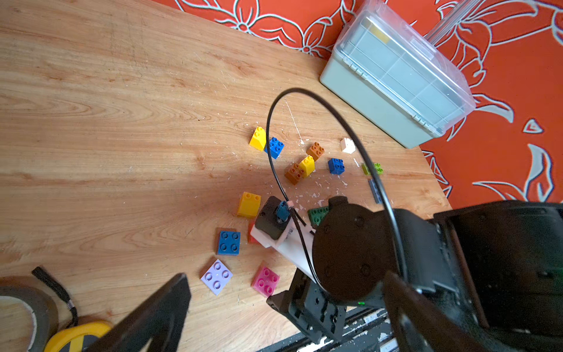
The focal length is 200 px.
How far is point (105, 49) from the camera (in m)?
0.377
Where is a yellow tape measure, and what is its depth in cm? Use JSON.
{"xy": [71, 340], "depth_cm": 20.1}
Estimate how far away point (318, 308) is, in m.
0.195
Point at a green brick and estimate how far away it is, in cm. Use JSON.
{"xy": [313, 214], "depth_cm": 40.7}
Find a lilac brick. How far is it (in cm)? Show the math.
Location: (218, 275)
Edge pixels: (208, 269), (225, 284)
Apparent span = √((225 − 208)² + (284 − 269)²) = 23 px
Real span ≈ 3.2 cm
Depth = focal length × real span ÷ apparent span = 200 × 3.2 ÷ 23 = 27.8 cm
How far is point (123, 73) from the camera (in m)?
0.372
